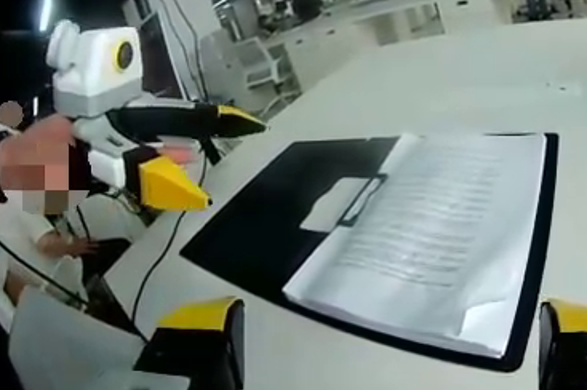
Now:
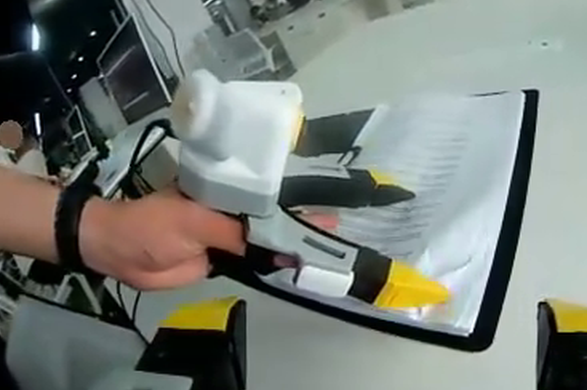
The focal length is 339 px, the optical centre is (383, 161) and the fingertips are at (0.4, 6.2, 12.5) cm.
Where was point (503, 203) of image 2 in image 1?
[529, 238]
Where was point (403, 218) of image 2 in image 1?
[436, 247]
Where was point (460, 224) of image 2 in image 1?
[497, 260]
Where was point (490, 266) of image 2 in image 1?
[518, 295]
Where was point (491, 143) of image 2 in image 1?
[519, 182]
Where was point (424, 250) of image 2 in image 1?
[463, 283]
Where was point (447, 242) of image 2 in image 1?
[485, 276]
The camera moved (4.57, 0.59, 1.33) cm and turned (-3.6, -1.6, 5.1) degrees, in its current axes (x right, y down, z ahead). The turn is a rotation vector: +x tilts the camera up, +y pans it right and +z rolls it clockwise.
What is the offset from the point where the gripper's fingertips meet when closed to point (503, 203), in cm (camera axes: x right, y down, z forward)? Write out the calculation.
Match in image 1: (529, 238)
Lens distortion: too large to triangulate
Depth ≈ 25.9 cm
Right of the camera ≈ 9.6 cm
Down from the camera ≈ 3.4 cm
Offset = (right, down, depth) - fingertips = (9.6, 3.4, 25.9) - (0.4, 6.2, 12.5) = (9.2, -2.8, 13.4) cm
Between the fingers? no
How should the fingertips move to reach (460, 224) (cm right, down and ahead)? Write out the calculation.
Match in image 1: (497, 260)
Lens distortion: too large to triangulate
Depth ≈ 25.5 cm
Right of the camera ≈ 6.0 cm
Down from the camera ≈ 4.9 cm
Offset = (right, down, depth) - fingertips = (6.0, 4.9, 25.5) - (0.4, 6.2, 12.5) = (5.6, -1.3, 13.0) cm
Between the fingers? no
